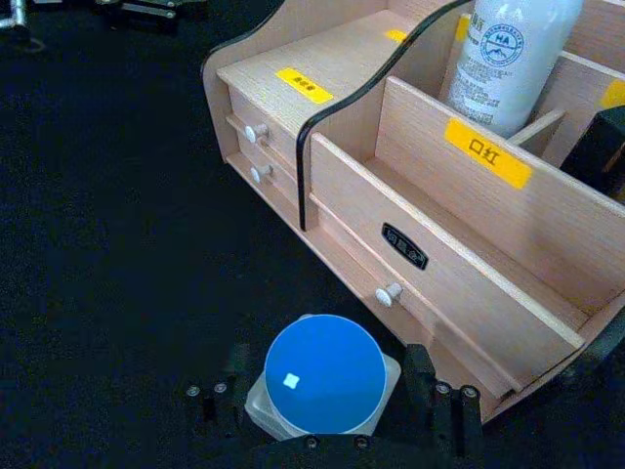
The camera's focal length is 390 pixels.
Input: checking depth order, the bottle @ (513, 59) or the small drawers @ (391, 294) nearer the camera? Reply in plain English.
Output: The nearer one is the bottle.
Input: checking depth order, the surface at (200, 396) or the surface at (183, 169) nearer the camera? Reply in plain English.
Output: The nearer one is the surface at (200, 396).
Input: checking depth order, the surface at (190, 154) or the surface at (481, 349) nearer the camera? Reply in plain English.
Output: The nearer one is the surface at (481, 349).
